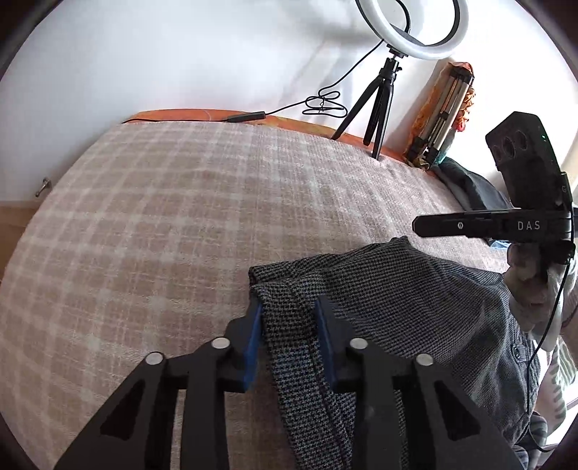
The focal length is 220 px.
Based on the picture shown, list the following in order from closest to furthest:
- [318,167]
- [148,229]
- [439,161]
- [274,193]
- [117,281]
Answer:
[117,281]
[148,229]
[274,193]
[318,167]
[439,161]

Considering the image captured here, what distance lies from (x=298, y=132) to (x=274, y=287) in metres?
0.304

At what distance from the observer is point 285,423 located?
8.6 centimetres

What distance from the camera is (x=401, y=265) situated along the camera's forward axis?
0.157 metres

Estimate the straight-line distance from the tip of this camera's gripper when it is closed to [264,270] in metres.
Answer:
0.029

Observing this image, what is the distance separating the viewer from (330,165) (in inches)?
11.53

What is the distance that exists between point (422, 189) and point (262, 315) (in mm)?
385

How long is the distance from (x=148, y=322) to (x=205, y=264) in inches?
2.30

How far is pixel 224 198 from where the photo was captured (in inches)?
7.77

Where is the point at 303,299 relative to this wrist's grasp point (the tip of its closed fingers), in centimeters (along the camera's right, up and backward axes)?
(0.8, 0.4, 0.6)

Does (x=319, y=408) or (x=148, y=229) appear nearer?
(x=319, y=408)

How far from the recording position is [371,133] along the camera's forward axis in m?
0.381

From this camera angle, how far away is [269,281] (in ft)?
0.459

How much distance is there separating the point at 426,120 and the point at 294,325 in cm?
52.0

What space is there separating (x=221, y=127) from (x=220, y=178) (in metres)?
0.142

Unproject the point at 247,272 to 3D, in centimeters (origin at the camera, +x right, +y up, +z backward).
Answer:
(-3.1, -1.8, -15.6)

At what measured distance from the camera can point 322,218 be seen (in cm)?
21.5

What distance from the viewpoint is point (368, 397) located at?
5.0cm

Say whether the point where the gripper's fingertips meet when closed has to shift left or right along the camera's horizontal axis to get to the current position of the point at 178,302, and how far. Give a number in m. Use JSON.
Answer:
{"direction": "left", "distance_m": 0.072}

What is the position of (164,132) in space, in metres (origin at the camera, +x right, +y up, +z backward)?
(-0.185, 0.167, -0.258)

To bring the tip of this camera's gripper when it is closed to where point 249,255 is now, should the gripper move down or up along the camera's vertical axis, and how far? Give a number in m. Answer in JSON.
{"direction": "up", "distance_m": 0.028}

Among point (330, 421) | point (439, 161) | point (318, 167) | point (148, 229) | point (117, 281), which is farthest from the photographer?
point (439, 161)

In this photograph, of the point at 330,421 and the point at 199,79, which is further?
the point at 199,79

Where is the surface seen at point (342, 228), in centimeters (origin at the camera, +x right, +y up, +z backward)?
(5.1, 1.8, -21.5)

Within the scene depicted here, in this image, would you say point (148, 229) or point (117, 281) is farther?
point (148, 229)

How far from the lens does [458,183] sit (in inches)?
15.56

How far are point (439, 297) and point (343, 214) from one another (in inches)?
5.04
